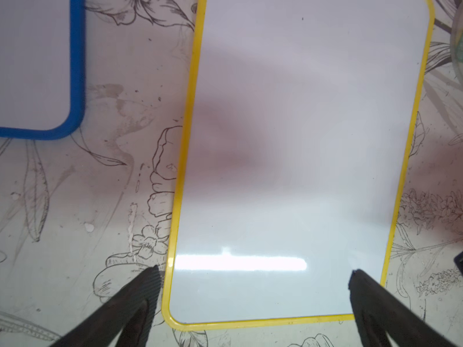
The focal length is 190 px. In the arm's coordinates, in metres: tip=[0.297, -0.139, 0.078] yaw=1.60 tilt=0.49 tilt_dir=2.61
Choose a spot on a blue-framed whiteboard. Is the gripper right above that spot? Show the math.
Blue-framed whiteboard: pixel (36, 31)
Spot straight below the gripper: (232, 229)
Offset right in the picture ≈ -0.119 m
Offset up in the picture ≈ 0.128 m
Picture right, in the arm's axes = (cos(yaw), sin(yaw)) = (cos(1.60), sin(1.60)) = (-0.029, 1.000)
Picture up, in the arm's axes = (-sin(yaw), cos(yaw)) = (-1.000, -0.029)
Move = offset right · picture right + offset up · picture up = -0.119 · (-0.029, 1.000) + 0.128 · (-1.000, -0.029) = (-0.125, -0.123) m
Target = tip + move = (0.297, -0.139) + (-0.125, -0.123) = (0.172, -0.262) m
Distance to move = √((-0.125)² + (-0.123)²) = 0.175 m
Lined up (within 0.02 m)? 0.175 ≥ 0.02, so no
